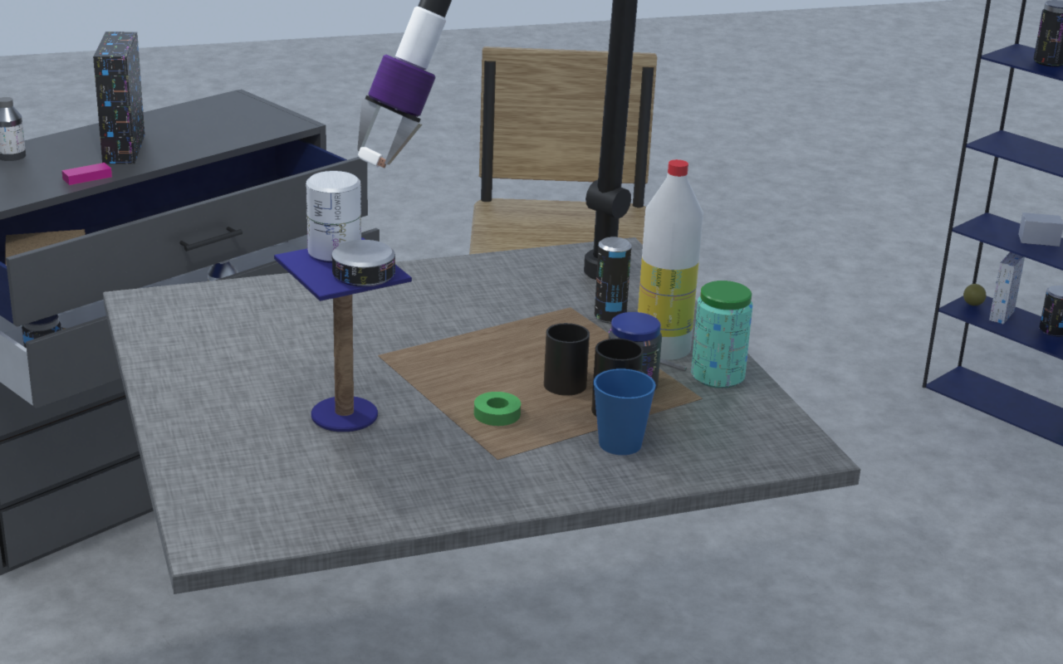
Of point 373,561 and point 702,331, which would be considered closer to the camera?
point 373,561

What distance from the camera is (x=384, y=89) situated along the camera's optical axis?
2.240 metres

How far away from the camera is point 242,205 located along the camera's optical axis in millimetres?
3245

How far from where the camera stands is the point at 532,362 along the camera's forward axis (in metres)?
2.514

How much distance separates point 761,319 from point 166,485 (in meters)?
2.669

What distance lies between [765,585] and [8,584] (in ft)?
5.133

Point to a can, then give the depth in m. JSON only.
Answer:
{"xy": [363, 263], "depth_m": 2.164}

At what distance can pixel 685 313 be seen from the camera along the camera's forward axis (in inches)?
98.94

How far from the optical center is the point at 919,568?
3.497m

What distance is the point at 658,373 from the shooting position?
95.68 inches

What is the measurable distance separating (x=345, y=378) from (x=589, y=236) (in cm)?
165.4

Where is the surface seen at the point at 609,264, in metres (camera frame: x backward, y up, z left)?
(-2.596, 0.108, -0.125)

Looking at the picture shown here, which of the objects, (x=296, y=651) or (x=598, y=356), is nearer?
(x=598, y=356)

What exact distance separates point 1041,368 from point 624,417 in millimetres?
2457

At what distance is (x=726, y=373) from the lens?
2446 mm

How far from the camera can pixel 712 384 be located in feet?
8.059

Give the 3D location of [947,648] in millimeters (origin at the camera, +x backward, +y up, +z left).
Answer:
(-3252, -634, -833)

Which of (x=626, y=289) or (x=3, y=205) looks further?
(x=3, y=205)
